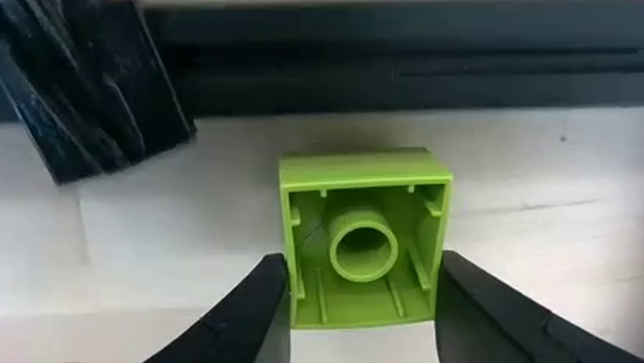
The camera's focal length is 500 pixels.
does the spot at (193, 272) sit closer to the lens than the spot at (260, 25) does
Write 1 for yes and 0 for no.
0
Guess how far the spot at (221, 240) is from the lens. A rough figure will do. Answer in a sentence.
Its depth is about 12 centimeters.
The spot at (19, 269) is how far from the camera? A rough figure will do. Tell me briefly.
Close to 12 centimeters.
What is the direct line distance between the spot at (101, 23) and the spot at (19, 269)? A rough figure will do. Tell me briefly.
About 7 centimeters apart.
